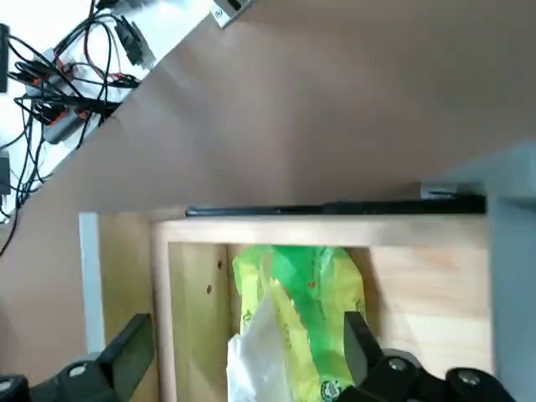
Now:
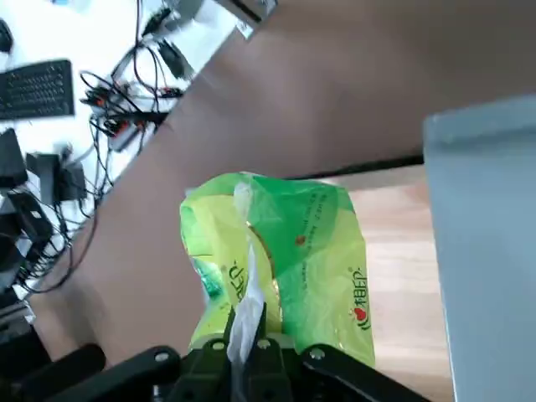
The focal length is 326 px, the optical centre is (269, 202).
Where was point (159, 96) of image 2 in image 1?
[110, 83]
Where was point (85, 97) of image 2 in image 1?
[16, 71]
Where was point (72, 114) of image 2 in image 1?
[4, 92]
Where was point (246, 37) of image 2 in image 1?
[221, 25]
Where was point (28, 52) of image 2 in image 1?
out of view
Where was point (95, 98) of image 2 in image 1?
[28, 74]
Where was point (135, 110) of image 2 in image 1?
[77, 95]
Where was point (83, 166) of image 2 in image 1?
[10, 155]
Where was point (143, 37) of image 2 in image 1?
[99, 10]
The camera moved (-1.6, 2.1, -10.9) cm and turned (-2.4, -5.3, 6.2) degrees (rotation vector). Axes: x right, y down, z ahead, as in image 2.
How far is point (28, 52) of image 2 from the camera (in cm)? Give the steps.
Match in image 1: out of view, so can't triangulate
Estimated depth: about 90.3 cm
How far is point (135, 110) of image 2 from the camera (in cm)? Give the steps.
Match in image 1: (77, 95)
Lens distortion: small
Without the rotation = (77, 95) rotated by (2.4, 5.3, -6.2) degrees = (103, 105)
Parallax in x = 103 - 135 = -32 px
Pixels from centre = 103 - 269 = -166 px
Depth = (focal length * move right - pixels from centre * move ahead) / parallax = (326 * (-1.6) - (-166) * (-10.9)) / (-32) = (-521.6 - 1809.4) / (-32) = -2331 / (-32) = 72.8 cm
